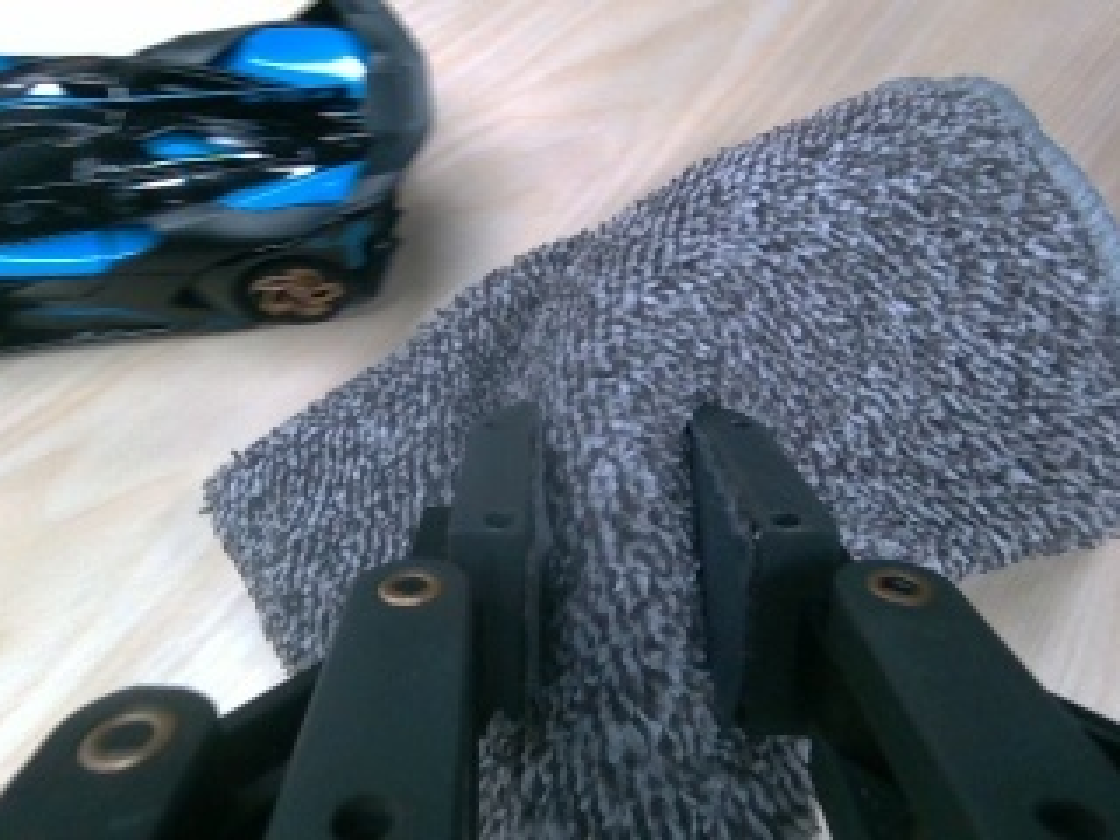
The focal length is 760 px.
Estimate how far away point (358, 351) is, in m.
0.164
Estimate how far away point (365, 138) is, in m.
0.153
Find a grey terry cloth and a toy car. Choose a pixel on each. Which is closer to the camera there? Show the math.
Grey terry cloth: pixel (869, 285), depth ≈ 9.3 cm
Toy car: pixel (50, 201), depth ≈ 14.2 cm
Compare the depths: 9.3 < 14.2
Closer to the camera: grey terry cloth
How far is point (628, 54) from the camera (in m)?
0.210
